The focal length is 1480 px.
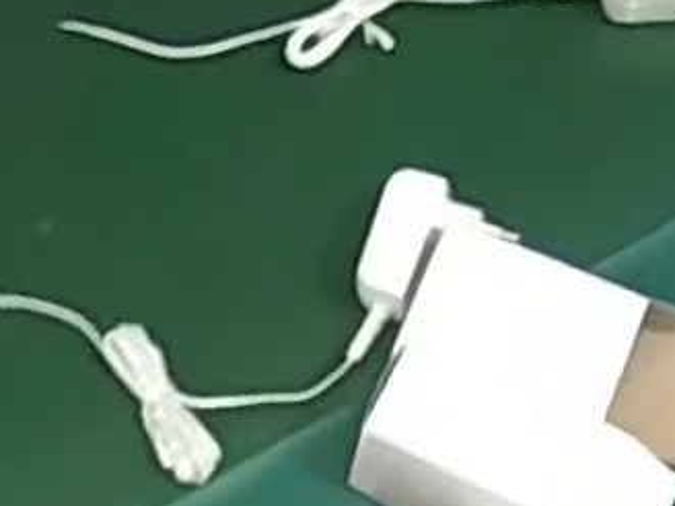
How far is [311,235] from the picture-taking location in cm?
70.7

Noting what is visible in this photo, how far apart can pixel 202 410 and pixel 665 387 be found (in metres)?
0.197

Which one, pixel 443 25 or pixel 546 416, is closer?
pixel 546 416

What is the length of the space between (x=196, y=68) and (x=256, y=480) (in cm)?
20.3

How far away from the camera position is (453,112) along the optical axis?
2.361 ft

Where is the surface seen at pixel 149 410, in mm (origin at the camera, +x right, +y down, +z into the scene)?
(-80, 67, 636)

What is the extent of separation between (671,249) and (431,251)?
0.397ft

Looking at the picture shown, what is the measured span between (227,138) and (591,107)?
0.181 meters

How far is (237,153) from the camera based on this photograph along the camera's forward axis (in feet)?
2.318

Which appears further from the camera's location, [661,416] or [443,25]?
[443,25]

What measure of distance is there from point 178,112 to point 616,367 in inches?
9.65

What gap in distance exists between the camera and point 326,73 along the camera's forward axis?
71.0cm

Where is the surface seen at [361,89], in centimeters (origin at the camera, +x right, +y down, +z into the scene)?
(1.1, -7.9, 71.1)

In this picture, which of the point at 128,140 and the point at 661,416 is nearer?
the point at 661,416

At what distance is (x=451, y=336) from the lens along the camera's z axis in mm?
598

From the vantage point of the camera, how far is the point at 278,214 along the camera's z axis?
70.7 centimetres

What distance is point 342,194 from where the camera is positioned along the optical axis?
711 mm

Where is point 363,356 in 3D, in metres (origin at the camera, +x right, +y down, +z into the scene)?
(0.011, 0.044, 0.637)

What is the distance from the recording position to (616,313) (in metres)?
0.602

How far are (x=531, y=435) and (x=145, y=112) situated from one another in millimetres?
249

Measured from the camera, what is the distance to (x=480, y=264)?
61.9 cm
